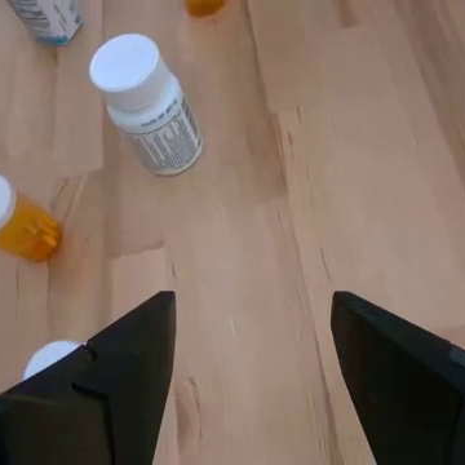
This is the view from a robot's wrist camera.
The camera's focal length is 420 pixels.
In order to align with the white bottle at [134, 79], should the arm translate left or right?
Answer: left
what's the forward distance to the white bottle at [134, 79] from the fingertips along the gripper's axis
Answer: 15.9 cm
